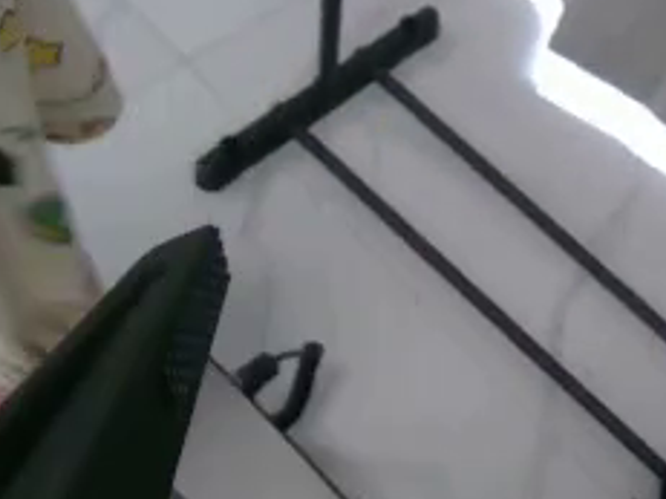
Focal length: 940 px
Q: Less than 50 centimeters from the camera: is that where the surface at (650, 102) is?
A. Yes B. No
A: B.
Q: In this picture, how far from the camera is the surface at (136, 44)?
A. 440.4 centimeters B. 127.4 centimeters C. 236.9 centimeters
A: B.
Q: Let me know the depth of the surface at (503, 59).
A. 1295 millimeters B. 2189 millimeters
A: A.
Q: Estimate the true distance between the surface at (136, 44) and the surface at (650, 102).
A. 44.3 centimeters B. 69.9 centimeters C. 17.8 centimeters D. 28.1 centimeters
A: B.
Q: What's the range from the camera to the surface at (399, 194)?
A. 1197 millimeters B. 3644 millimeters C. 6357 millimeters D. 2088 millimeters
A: A.
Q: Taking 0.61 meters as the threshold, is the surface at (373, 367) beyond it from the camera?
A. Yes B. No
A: A.
